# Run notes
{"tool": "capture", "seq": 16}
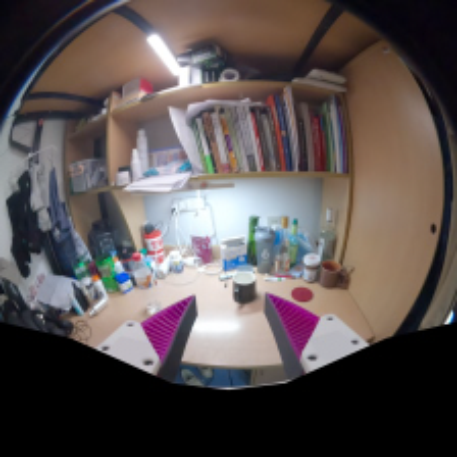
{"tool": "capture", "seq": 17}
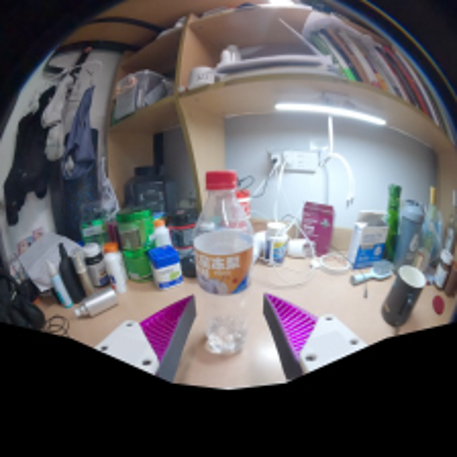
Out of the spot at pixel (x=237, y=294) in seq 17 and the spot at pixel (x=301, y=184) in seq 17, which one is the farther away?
Of the pair the spot at pixel (x=237, y=294) in seq 17 and the spot at pixel (x=301, y=184) in seq 17, the one farther out is the spot at pixel (x=301, y=184) in seq 17.

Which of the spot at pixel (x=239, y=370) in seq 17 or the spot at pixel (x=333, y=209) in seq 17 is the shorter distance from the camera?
Comparing the spot at pixel (x=239, y=370) in seq 17 with the spot at pixel (x=333, y=209) in seq 17, the nearer to the camera is the spot at pixel (x=239, y=370) in seq 17.

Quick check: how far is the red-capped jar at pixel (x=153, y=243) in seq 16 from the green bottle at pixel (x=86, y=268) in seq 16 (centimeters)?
The distance separating the red-capped jar at pixel (x=153, y=243) in seq 16 and the green bottle at pixel (x=86, y=268) in seq 16 is roughly 41.9 centimeters.

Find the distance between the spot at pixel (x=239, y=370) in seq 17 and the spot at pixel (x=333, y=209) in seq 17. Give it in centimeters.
The actual distance between the spot at pixel (x=239, y=370) in seq 17 and the spot at pixel (x=333, y=209) in seq 17 is close to 45.1 centimeters.

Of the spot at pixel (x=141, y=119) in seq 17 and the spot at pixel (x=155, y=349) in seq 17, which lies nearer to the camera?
Of the spot at pixel (x=141, y=119) in seq 17 and the spot at pixel (x=155, y=349) in seq 17, the lower depth value goes to the spot at pixel (x=155, y=349) in seq 17.

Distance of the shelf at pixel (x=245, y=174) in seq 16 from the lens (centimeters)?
The shelf at pixel (x=245, y=174) in seq 16 has a depth from the camera of 60.3 centimeters.

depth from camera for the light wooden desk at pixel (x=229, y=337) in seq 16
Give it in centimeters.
The photo places the light wooden desk at pixel (x=229, y=337) in seq 16 at a depth of 49.1 centimeters.

